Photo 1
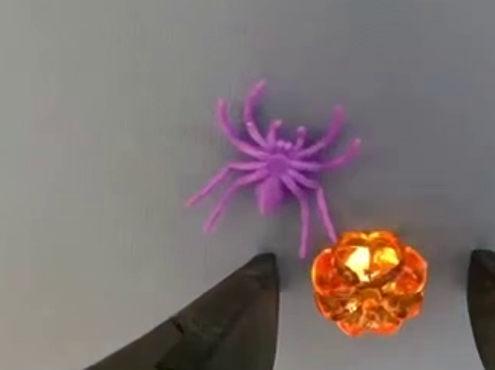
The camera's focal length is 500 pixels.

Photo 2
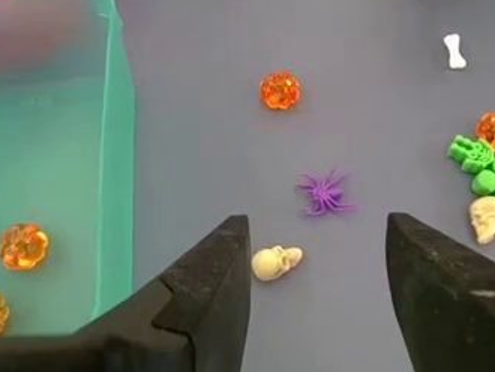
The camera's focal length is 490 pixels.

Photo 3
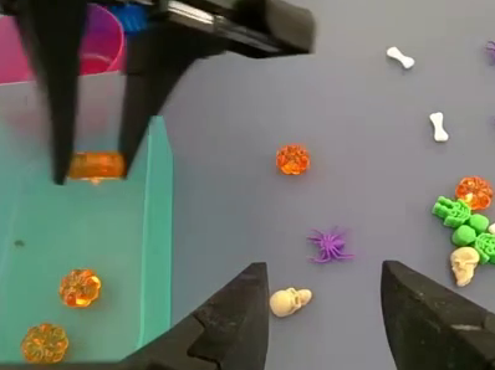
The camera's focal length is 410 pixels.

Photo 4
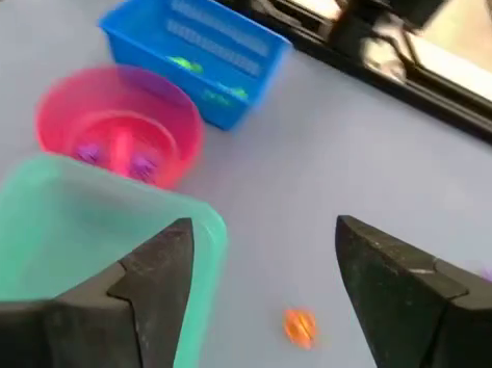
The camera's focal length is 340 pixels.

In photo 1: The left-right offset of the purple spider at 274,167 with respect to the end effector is 0.7 inches left.
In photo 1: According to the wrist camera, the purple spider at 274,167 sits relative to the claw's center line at 1.2 inches up.
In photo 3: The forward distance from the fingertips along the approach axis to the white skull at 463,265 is 4.7 inches.
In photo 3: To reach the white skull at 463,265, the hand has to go right.
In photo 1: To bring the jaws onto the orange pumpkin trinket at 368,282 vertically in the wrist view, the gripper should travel 0.3 inches up.
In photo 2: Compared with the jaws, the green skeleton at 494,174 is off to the right.
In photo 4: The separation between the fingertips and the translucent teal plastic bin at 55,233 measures 7.5 inches.
